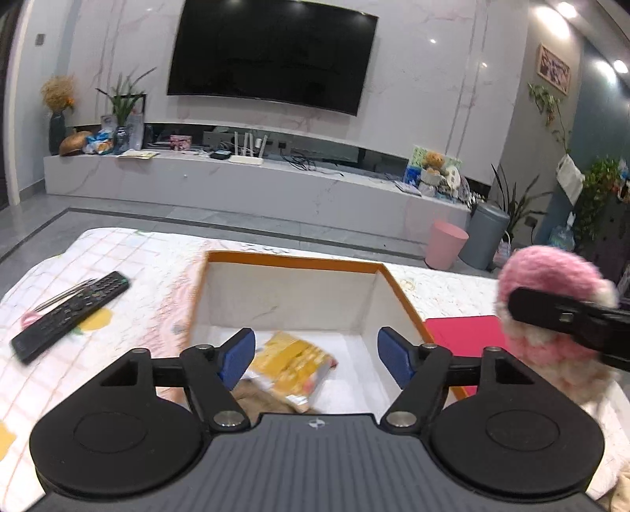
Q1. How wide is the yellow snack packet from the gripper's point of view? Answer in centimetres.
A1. ~6.8 cm.

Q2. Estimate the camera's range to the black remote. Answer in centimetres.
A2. ~29.2 cm.

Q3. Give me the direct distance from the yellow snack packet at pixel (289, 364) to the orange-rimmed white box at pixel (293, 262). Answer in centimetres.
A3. ~11.9 cm.

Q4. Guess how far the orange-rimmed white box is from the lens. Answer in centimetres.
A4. ~34.1 cm.

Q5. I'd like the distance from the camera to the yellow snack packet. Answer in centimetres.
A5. ~27.6 cm.

